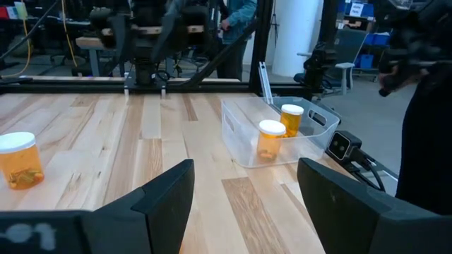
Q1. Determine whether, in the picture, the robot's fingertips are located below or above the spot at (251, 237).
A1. above

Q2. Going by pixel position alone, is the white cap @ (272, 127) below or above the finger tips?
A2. above

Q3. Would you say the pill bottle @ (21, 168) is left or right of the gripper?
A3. left

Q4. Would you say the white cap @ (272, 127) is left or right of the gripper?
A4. right

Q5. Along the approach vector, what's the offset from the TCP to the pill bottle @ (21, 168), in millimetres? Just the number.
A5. 162

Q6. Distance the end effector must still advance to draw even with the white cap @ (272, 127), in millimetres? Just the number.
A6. 275

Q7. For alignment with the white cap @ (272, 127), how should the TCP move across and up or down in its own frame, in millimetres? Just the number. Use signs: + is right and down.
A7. [65, 76]

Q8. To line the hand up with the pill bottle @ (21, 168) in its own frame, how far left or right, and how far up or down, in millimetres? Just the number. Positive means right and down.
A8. [-280, 93]

